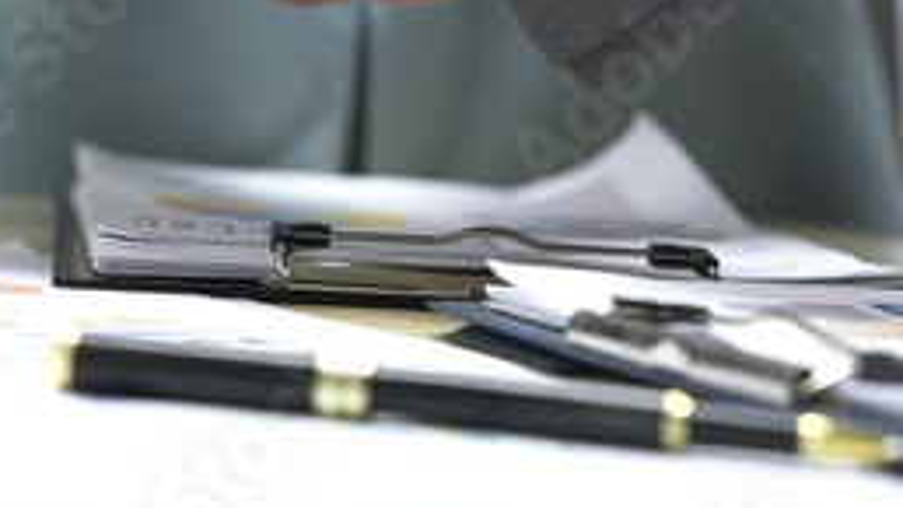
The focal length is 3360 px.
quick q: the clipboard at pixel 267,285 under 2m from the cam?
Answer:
yep
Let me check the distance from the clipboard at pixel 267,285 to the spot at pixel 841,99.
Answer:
0.509m
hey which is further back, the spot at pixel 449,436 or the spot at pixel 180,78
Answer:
the spot at pixel 180,78
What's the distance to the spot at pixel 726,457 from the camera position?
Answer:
0.905m
